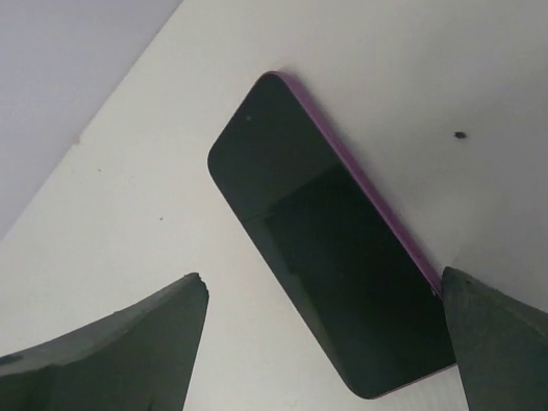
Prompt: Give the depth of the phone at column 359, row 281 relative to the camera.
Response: 7 inches.

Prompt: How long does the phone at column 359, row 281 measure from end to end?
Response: 6 inches.

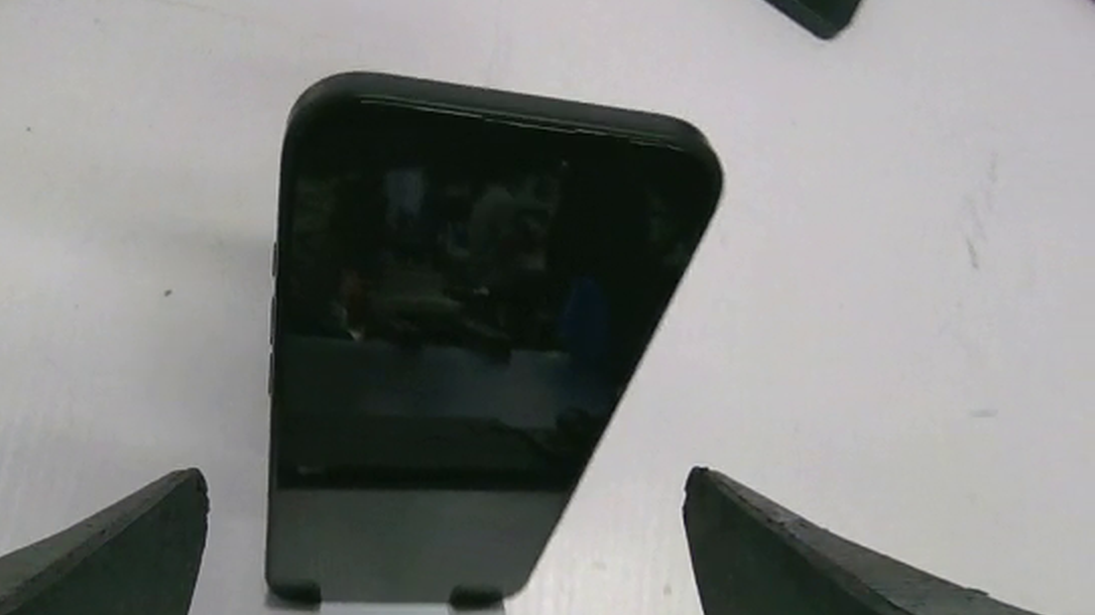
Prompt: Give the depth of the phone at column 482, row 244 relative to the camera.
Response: 5 inches.

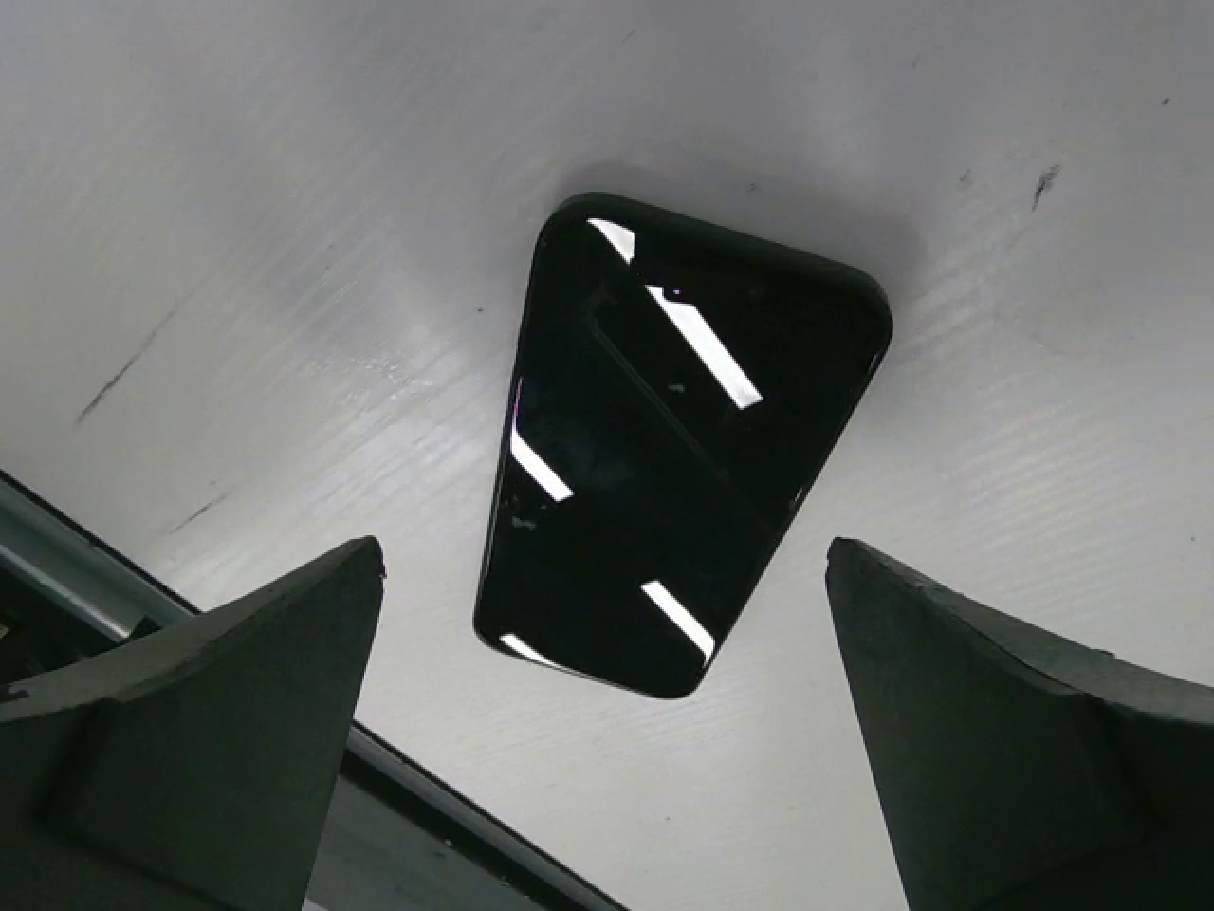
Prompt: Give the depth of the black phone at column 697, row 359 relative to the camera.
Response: 6 inches.

